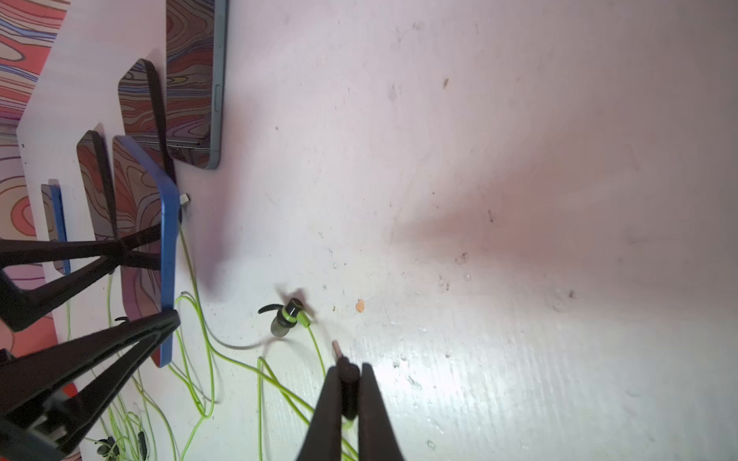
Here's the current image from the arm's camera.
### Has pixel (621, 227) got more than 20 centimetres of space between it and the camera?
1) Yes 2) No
2)

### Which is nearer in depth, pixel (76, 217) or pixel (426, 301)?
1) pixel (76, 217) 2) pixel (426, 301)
2)

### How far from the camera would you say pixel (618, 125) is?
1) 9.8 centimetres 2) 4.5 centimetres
1)

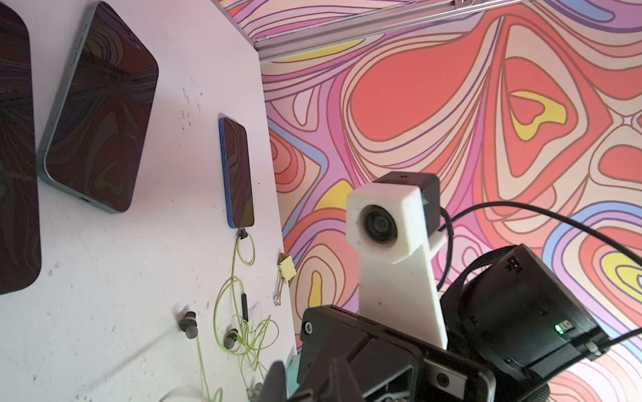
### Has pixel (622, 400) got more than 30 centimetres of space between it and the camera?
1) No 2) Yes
2)

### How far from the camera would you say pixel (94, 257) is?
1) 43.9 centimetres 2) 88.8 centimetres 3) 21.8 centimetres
3)

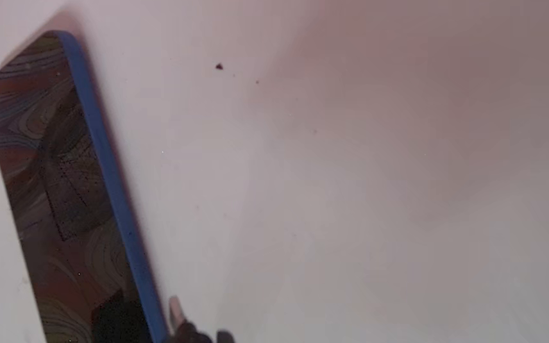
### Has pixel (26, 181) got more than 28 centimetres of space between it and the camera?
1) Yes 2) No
2)

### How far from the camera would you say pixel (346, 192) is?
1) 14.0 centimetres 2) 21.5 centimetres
1)

